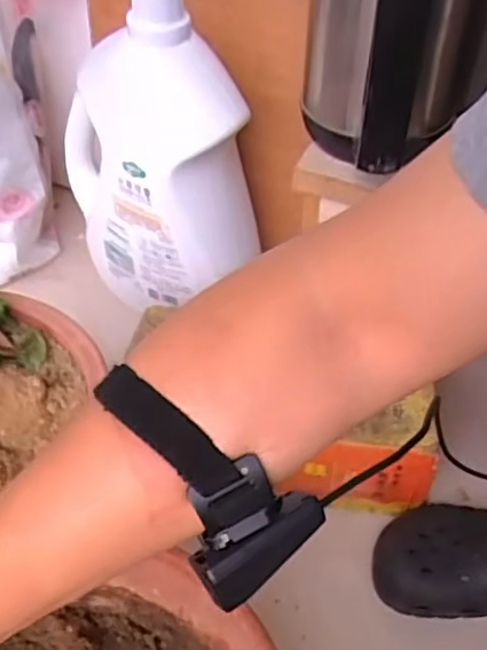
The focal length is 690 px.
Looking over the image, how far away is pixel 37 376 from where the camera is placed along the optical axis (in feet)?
1.841

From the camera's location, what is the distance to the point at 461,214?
0.270 meters

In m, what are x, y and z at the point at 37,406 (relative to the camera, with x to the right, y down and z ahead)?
(-0.167, 0.066, 0.558)

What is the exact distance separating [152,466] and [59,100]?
82.1 cm

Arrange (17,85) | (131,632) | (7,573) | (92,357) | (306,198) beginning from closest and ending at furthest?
(7,573) → (131,632) → (92,357) → (306,198) → (17,85)

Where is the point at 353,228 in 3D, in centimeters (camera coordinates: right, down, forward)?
(5.0, -4.3, 31.3)

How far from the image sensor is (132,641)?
47.4 centimetres

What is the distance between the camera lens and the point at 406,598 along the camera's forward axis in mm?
580

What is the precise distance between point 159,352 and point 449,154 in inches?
5.87

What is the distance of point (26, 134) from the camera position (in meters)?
0.845

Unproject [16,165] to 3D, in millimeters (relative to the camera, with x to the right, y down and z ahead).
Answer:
(-270, -188, 840)

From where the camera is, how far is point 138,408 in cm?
30.3

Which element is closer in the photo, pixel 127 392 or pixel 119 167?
pixel 127 392

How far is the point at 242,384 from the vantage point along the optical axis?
0.304 m

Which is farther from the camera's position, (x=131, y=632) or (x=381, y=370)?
(x=131, y=632)

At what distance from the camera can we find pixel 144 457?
295 millimetres

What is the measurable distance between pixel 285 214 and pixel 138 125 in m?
0.213

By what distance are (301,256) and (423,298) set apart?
0.062 m

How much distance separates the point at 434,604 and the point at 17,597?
41.3cm

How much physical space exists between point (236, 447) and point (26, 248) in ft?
2.183

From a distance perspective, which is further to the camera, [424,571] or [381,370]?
[424,571]

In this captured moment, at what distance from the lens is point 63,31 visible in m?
0.877

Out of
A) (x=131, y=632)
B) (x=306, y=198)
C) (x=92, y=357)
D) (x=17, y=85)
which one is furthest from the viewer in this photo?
(x=17, y=85)
